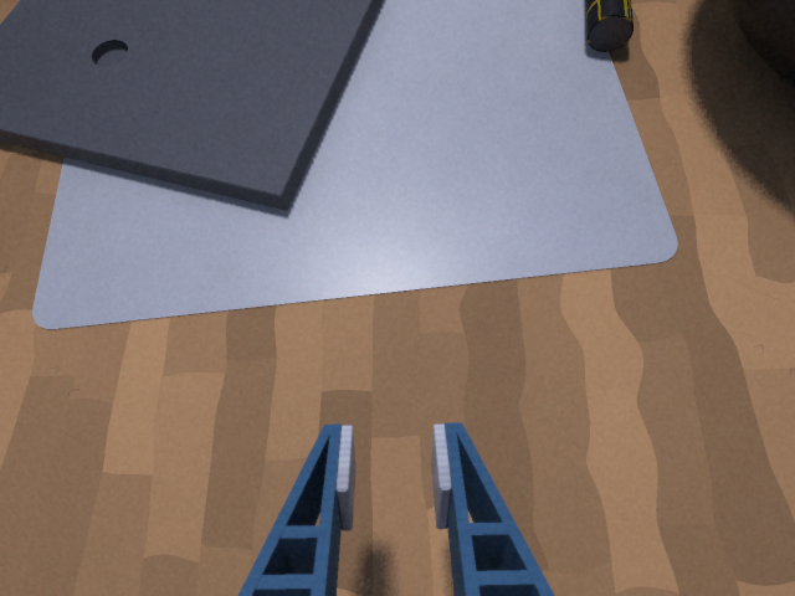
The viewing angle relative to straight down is 24 degrees.
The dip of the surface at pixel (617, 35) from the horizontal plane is 90 degrees.
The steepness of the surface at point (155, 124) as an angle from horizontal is 0 degrees.
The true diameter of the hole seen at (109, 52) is 0.6 inches.
